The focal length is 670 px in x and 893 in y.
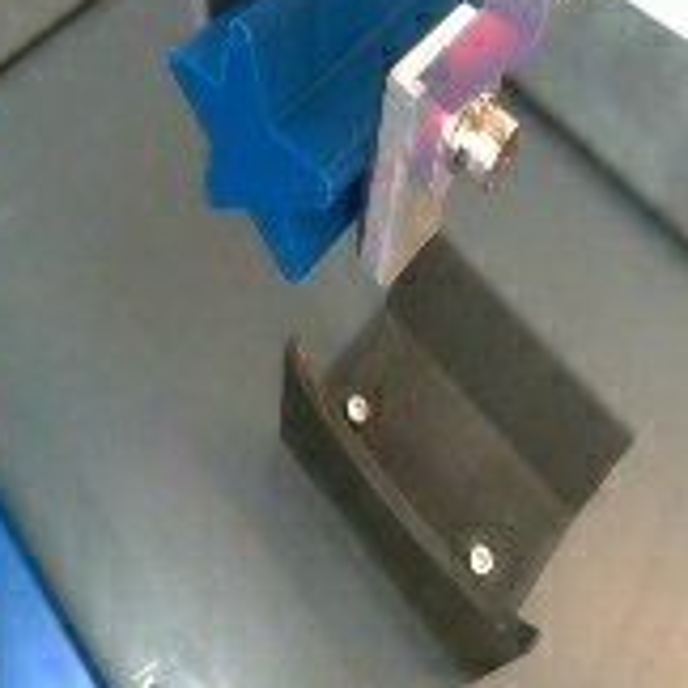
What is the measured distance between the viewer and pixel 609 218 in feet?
1.318

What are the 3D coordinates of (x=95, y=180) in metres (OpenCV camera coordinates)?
(-0.144, -0.071, 0.371)

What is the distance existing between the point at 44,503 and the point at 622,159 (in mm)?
346

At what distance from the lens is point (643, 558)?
13.15 inches

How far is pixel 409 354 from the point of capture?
349 mm

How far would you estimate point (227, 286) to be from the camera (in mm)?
358

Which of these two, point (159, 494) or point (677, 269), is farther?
point (677, 269)

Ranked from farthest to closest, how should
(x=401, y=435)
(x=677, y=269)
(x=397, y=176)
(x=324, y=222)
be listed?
(x=677, y=269) → (x=401, y=435) → (x=324, y=222) → (x=397, y=176)

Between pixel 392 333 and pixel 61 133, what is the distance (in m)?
0.216

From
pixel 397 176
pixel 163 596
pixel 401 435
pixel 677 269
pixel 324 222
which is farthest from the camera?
pixel 677 269

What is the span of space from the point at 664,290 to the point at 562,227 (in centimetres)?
5.9

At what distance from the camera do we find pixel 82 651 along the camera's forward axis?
0.860 feet

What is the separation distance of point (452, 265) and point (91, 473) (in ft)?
0.633

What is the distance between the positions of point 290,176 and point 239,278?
0.794 feet

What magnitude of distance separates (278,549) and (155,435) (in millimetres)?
74

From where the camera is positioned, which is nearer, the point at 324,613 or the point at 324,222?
the point at 324,222

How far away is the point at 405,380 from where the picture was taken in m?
0.344

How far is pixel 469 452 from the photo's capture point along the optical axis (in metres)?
0.334

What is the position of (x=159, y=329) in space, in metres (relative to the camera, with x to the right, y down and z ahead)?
(-0.098, -0.006, 0.344)

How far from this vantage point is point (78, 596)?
0.295 metres

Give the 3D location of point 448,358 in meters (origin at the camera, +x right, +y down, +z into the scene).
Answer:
(0.052, 0.005, 0.345)

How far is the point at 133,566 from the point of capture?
0.302m

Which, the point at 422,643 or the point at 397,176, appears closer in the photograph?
the point at 397,176
